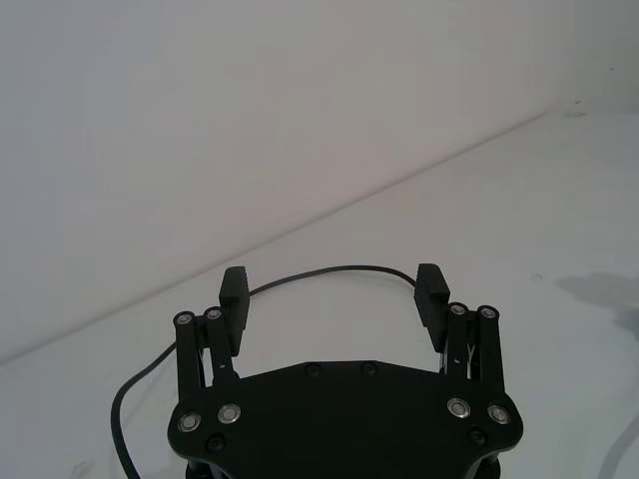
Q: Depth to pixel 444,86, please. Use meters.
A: 0.57
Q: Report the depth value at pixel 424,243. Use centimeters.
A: 40
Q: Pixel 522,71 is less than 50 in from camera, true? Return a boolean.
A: true
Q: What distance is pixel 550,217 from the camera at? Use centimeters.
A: 42
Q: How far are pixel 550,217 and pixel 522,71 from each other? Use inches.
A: 14
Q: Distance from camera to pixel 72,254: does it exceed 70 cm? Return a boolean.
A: false
